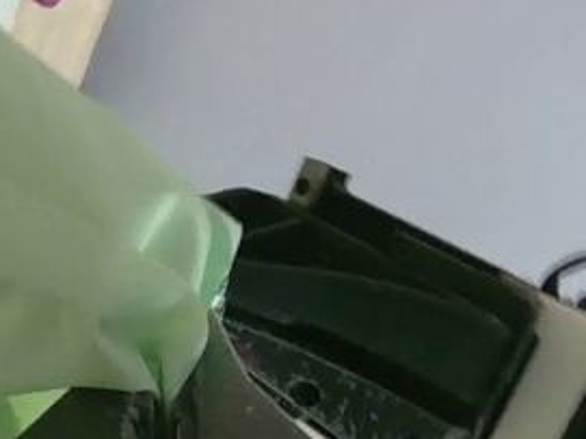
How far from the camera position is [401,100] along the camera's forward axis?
3.009ft

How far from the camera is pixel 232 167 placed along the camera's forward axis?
0.956 meters

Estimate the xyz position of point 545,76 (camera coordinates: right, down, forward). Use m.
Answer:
(0.230, -0.132, 0.898)

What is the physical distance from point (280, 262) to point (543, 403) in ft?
0.274

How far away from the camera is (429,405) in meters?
0.110

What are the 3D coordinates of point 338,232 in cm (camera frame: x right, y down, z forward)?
(1.3, 0.4, 29.4)

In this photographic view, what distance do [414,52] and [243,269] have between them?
2.205ft

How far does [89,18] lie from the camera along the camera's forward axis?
2.502 ft

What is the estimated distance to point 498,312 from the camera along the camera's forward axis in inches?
10.56

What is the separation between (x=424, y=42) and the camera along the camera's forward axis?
898mm

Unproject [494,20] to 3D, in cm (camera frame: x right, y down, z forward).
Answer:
(18.1, -18.3, 88.5)

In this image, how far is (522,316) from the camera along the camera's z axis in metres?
0.266

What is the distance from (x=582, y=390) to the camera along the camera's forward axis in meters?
0.251

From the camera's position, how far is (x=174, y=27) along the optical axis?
91.1 cm
